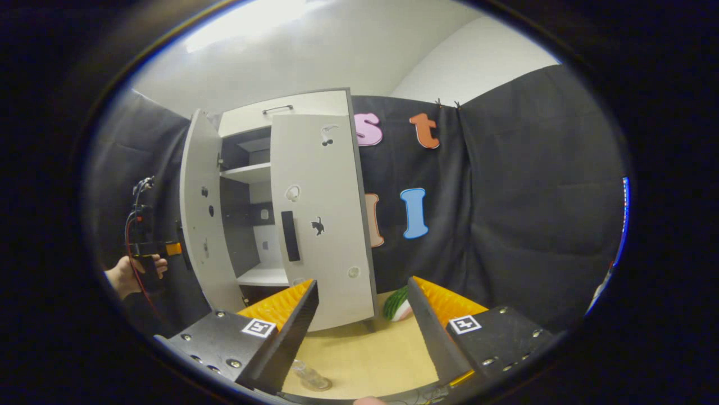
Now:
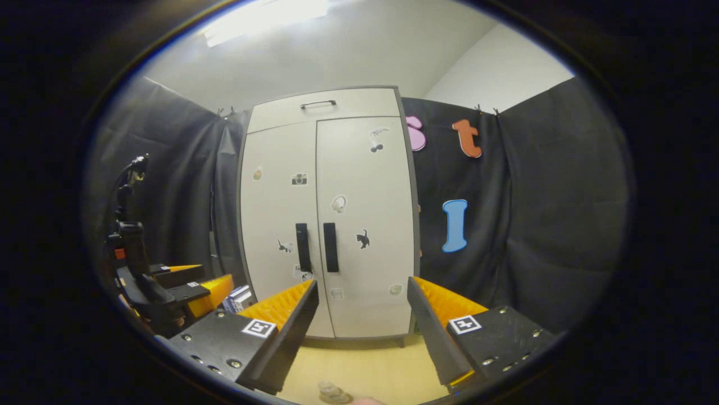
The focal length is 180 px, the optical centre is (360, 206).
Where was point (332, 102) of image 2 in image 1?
[290, 107]
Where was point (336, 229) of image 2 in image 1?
[294, 218]
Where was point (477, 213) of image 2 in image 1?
[437, 200]
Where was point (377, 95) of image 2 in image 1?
[330, 97]
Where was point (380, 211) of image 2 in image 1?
[330, 199]
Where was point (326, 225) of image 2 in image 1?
[283, 213]
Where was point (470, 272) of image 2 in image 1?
[435, 257]
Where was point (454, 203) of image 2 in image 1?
[411, 191]
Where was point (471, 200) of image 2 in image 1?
[429, 188]
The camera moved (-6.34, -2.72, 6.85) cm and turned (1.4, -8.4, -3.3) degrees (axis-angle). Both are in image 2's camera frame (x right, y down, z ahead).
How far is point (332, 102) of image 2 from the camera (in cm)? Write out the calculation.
Match in image 1: (290, 107)
Lens distortion: too large to triangulate
Estimated depth: about 50.3 cm
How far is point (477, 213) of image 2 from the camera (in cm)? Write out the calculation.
Match in image 1: (437, 200)
Lens distortion: too large to triangulate
Estimated depth: about 88.1 cm
